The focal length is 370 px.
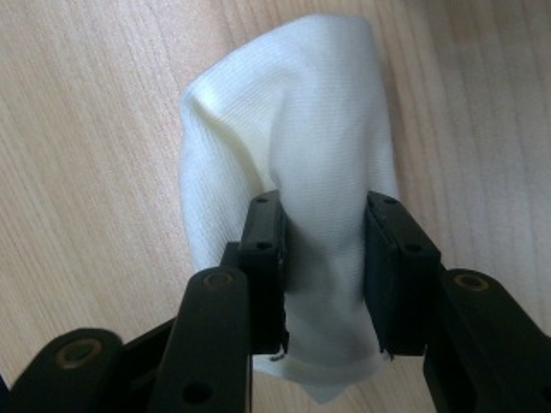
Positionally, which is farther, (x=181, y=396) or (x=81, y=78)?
(x=81, y=78)

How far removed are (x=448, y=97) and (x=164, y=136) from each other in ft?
0.31

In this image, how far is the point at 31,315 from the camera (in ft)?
0.49

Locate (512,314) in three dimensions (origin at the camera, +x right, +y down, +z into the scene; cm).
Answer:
(4.1, 1.8, 6.3)

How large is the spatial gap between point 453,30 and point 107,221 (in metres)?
0.13

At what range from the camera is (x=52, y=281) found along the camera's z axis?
14.5cm

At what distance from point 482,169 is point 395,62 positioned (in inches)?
1.78

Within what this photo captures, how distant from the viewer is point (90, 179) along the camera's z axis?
134 millimetres

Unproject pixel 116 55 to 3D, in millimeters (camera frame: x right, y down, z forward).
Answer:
(-52, -49, 123)

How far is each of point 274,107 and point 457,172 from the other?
0.07 metres

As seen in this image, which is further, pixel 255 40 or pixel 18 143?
pixel 18 143

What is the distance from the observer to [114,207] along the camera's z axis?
5.33 inches

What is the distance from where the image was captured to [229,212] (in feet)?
0.38

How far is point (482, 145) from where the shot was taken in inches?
4.69

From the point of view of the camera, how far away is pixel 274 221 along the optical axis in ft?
0.30

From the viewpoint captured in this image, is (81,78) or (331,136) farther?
(81,78)

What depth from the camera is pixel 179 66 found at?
122 mm

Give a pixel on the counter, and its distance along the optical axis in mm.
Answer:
[50, 129], 131 mm

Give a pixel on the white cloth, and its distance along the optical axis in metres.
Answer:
(291, 164), 0.097 metres
